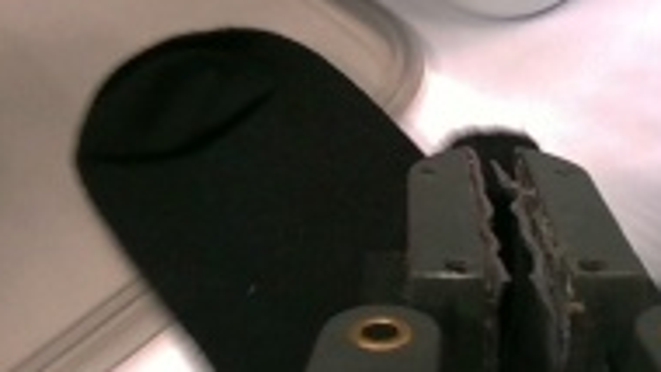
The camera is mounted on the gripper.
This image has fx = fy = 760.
[request] Quick one: depth of the point at (78, 99)?
(A) 60 mm
(B) 131 mm
(C) 284 mm
[reply] (C) 284 mm
[request] Quick one: depth of the point at (537, 168)?
(A) 54 mm
(B) 27 mm
(C) 107 mm
[reply] (C) 107 mm
[request] Quick one: depth of the point at (617, 140)?
(A) 140 mm
(B) 200 mm
[reply] (B) 200 mm
[request] Quick one: depth of the point at (346, 130)?
(A) 223 mm
(B) 544 mm
(C) 348 mm
(D) 143 mm
[reply] (A) 223 mm
[request] Quick one: depth of the point at (575, 332)?
(A) 77 mm
(B) 42 mm
[reply] (A) 77 mm
[request] Quick one: depth of the point at (210, 102)?
(A) 525 mm
(B) 240 mm
[reply] (B) 240 mm
